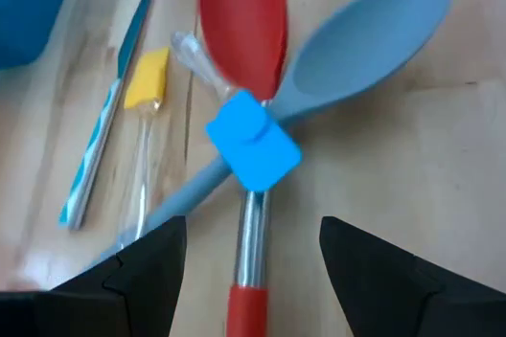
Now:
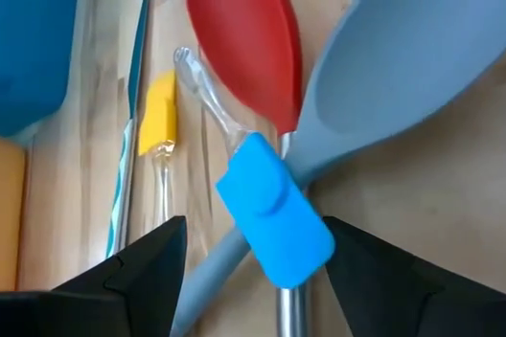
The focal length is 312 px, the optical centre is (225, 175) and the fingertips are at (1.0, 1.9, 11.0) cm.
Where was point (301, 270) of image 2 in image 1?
[271, 176]
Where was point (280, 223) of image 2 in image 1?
[260, 149]
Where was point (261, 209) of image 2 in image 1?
[244, 140]
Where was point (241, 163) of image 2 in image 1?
[230, 110]
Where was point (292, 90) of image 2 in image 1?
[277, 68]
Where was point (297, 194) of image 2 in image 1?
[277, 129]
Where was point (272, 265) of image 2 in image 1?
[249, 175]
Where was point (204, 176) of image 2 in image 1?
[184, 133]
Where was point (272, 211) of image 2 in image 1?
[254, 141]
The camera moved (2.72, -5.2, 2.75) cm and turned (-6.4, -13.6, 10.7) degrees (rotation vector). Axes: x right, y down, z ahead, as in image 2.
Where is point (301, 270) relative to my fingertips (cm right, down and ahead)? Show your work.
Match in image 1: (271, 176)
Lens distortion: small
Corrected for the turn = (271, 176) rotated by (6.4, 13.6, -10.7) degrees = (347, 123)
Disparity in y = 123 - 270 = -147 px
Pixels from centre = 123 - 175 = -52 px
Depth = (focal length * move down - pixels from centre * move ahead) / disparity = (312 * (-5.2) - (-52) * 2.75) / (-147) = (-1622.4 - (-143)) / (-147) = -1479.4 / (-147) = 10.1 cm
Right of the camera = (x - centre x) * depth / focal length = (301 - 225) * 10.1 / 312 = 2.5 cm
Down from the camera = (y - centre y) * depth / focal length = (270 - 175) * 10.1 / 312 = 3.1 cm
Offset = (right, down, depth) - fingertips = (2.5, 3.1, 10.1) - (1.0, 1.9, 11.0) = (1.5, 1.2, -0.9) cm
Would closing now pinch that exact spot? yes
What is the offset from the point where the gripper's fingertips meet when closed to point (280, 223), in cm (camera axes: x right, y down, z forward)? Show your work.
Match in image 1: (260, 149)
Lens distortion: small
Corrected for the turn = (260, 149) rotated by (6.4, 13.6, -10.7) degrees = (330, 97)
Disparity in y = 97 - 223 = -126 px
Pixels from centre = 97 - 175 = -78 px
Depth = (focal length * move down - pixels from centre * move ahead) / disparity = (312 * (-5.2) - (-78) * 2.75) / (-126) = (-1622.4 - (-214.5)) / (-126) = -1407.9 / (-126) = 11.2 cm
Right of the camera = (x - centre x) * depth / focal length = (280 - 225) * 11.2 / 312 = 2.0 cm
Down from the camera = (y - centre y) * depth / focal length = (223 - 175) * 11.2 / 312 = 1.7 cm
Offset = (right, down, depth) - fingertips = (2.0, 1.7, 11.2) - (1.0, 1.9, 11.0) = (1.0, -0.2, 0.2) cm
Would closing now pinch that exact spot? yes
